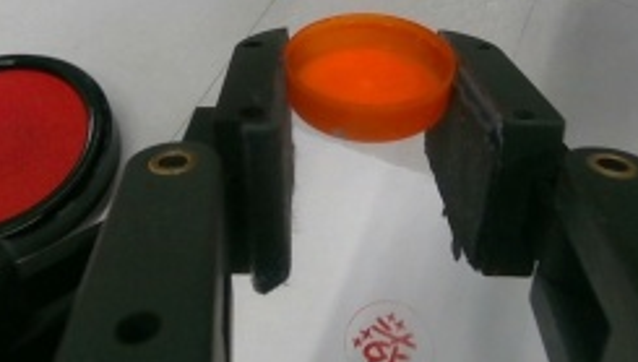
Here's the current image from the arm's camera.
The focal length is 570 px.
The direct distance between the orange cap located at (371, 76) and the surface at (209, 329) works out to five centimetres.
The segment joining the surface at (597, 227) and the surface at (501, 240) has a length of two centimetres.
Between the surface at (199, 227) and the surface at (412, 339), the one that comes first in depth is the surface at (199, 227).
